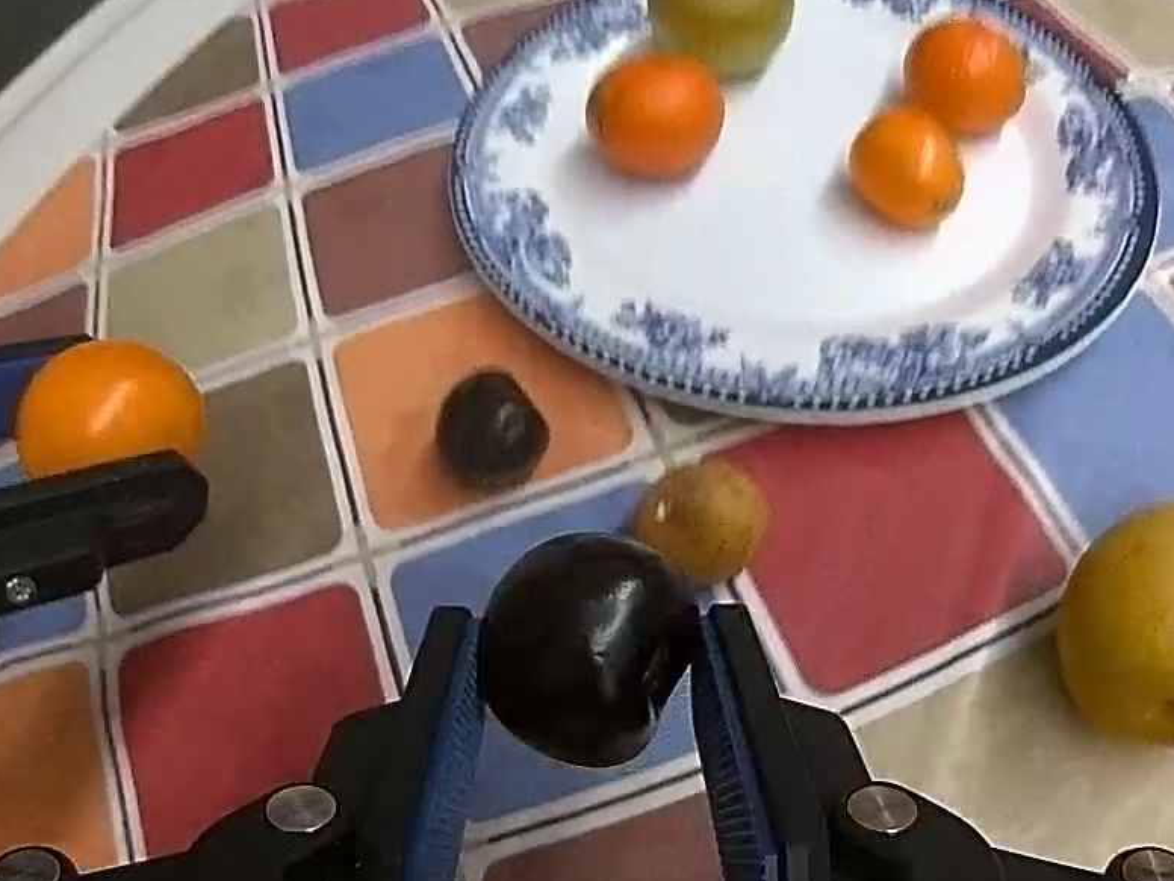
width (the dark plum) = 1.0 in
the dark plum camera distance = 4.2 in
